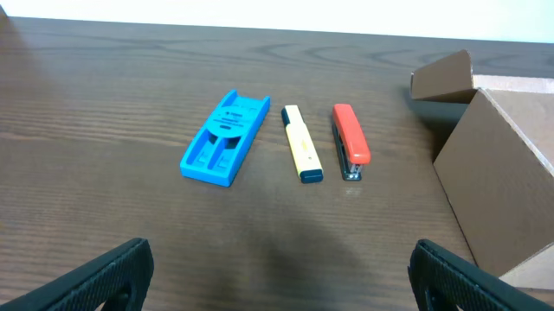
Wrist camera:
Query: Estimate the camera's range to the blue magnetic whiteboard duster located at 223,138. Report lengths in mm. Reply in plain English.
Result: Relative to the camera, the blue magnetic whiteboard duster located at 223,138 sits at a depth of 297mm.
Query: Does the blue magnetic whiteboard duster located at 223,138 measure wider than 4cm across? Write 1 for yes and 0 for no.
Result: 1
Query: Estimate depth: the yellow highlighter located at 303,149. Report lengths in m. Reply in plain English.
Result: Looking through the camera, the yellow highlighter located at 303,149 is about 0.304m away.
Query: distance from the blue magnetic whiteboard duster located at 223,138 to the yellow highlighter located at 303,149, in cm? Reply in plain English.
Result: The actual distance between the blue magnetic whiteboard duster located at 223,138 and the yellow highlighter located at 303,149 is close to 8.6cm.
